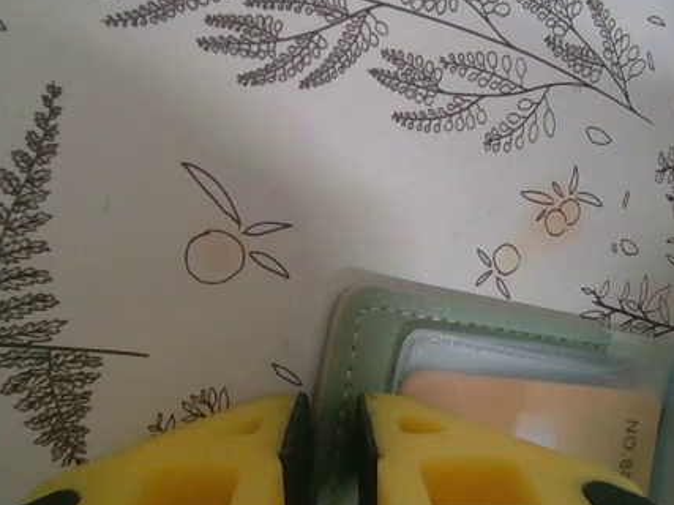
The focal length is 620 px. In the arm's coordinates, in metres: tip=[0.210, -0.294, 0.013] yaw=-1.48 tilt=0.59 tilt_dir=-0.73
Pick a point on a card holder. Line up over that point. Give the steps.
Card holder: pixel (365, 329)
Where the gripper would land: (329, 418)
Offset right in the image ≈ 0.007 m
Offset up in the image ≈ 0.013 m
Image right, in the arm's axes = (cos(yaw), sin(yaw)) = (cos(-1.48), sin(-1.48)) = (0.091, -0.996)
Image up, in the arm's axes = (-sin(yaw), cos(yaw)) = (0.996, 0.091)
Move = offset right × image right + offset up × image up = 0.007 × (0.091, -0.996) + 0.013 × (0.996, 0.091) = (0.014, -0.006) m
Target = tip + move = (0.210, -0.294) + (0.014, -0.006) = (0.224, -0.300) m
Length of the move = √(0.014² + (-0.006)²) = 0.015 m
Already lined up (within 0.02 m)? 0.015 < 0.02, so yes
